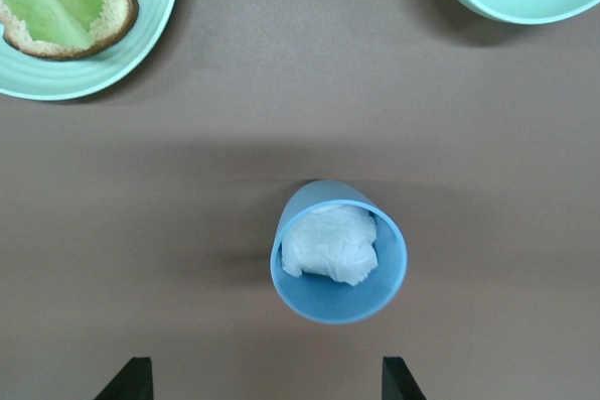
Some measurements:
To face the green plate near 119,56 head-on, the arm should shift in its camera frame up.
Ignoring sideways offset, the green plate near 119,56 is ahead of the fingertips along the approach axis by 4.7 in.
The TCP must translate sideways to align with the pale green bowl near 515,2, by 6.2 in to the right.
With respect to the gripper tips, the lateral displacement of the green plate near 119,56 is 4.4 in to the left.
Only counting the approach direction, the pale green bowl near 515,2 is forward of the fingertip plane by 4.3 in.
